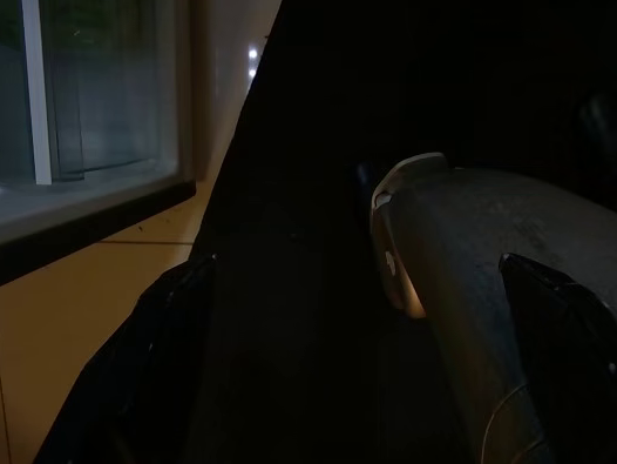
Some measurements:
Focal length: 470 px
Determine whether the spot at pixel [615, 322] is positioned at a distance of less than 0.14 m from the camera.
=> Yes
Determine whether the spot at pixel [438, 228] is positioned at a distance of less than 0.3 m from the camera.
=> Yes
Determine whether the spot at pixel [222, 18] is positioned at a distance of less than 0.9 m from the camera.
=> Yes
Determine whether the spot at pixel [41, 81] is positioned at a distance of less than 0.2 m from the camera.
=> No
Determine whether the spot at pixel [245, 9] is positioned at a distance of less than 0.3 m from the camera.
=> No
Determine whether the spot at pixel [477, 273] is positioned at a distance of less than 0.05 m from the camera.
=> No
